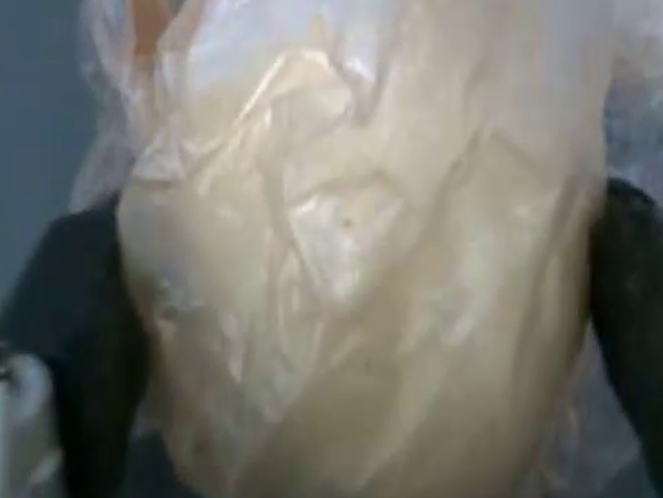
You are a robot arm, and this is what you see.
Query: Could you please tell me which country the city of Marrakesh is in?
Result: Marrakesh is in Morocco.
Query: Tell me how far into the scene the spot at (x=97, y=118) sits, measured from the camera. Give it in cm.
Result: Around 13 cm
Query: Depth reading at the spot at (x=31, y=160)? Give it in cm.
Result: Around 13 cm
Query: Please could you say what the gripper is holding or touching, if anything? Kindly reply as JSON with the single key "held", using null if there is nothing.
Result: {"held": "clear plastic bag with something beige inside"}
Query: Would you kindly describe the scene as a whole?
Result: A wrinkled, see-through plastic bag with something beige inside fills most of the view, with a dark gripper finger on either side of it. The background is a plain bluish grey, and the picture is rather blurry.
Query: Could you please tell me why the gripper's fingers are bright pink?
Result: They're actually black, not pink.
